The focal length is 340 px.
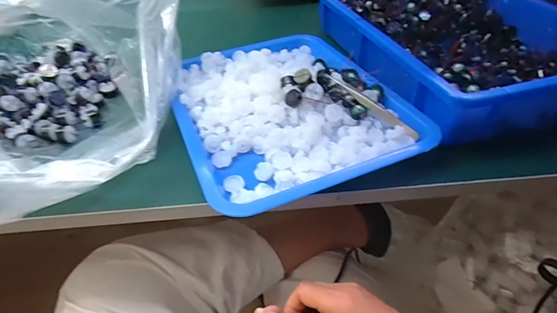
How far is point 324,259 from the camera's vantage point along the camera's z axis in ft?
1.809

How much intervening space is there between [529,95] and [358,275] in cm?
33.6

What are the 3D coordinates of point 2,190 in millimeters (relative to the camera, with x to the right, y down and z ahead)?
(-250, 31, 312)

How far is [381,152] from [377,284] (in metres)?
0.441

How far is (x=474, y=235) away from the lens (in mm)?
596

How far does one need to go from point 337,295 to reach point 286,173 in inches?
4.96

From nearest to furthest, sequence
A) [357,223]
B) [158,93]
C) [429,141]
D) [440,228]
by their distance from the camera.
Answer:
1. [429,141]
2. [158,93]
3. [357,223]
4. [440,228]

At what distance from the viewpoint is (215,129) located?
0.408m

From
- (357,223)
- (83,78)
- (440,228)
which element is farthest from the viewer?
(440,228)

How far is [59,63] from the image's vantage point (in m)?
0.514

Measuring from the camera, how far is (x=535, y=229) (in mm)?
564

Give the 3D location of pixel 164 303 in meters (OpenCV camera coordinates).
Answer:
(-0.146, 0.188, 0.441)

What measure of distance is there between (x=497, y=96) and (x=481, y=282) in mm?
397

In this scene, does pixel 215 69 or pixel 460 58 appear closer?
pixel 460 58

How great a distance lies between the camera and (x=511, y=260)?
54.7 centimetres

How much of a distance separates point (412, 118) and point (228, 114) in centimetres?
21.6

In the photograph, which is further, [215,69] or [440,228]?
[440,228]

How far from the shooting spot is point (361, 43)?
0.506 metres

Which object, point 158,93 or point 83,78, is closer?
point 158,93

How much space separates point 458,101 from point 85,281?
46.9cm

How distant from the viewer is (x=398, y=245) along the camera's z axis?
677 mm

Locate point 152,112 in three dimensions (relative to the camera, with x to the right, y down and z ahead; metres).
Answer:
(-0.136, -0.048, 0.370)

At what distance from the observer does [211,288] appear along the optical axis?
0.454m
